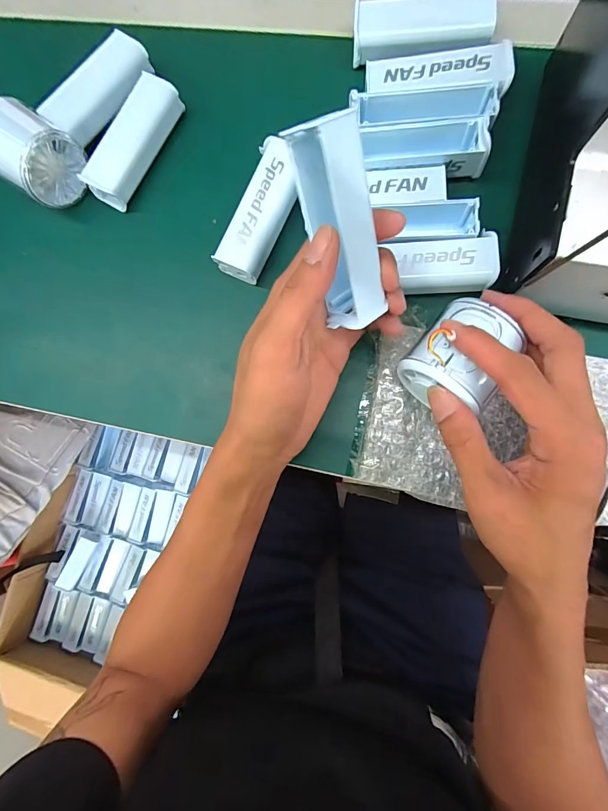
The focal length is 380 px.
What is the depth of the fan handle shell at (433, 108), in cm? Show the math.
Edges: (349, 105), (500, 105)
Physical size ≈ 11.1 cm
Size in pixels = 500 - 349 = 151 px
Depth = focal length · physical size / size in pixels = 380 · 11.1 / 151 = 27.9 cm
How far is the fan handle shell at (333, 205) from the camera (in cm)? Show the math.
Edges: (317, 118), (370, 325)
Physical size ≈ 11.2 cm
Size in pixels = √((370 - 317)² + (325 - 118)²) = 214 px
Depth = focal length · physical size / size in pixels = 380 · 11.2 / 214 = 19.9 cm
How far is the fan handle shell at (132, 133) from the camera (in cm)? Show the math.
Edges: (167, 81), (99, 199)
Physical size ≈ 11.1 cm
Size in pixels = √((167 - 99)² + (199 - 81)²) = 136 px
Depth = focal length · physical size / size in pixels = 380 · 11.1 / 136 = 31.0 cm
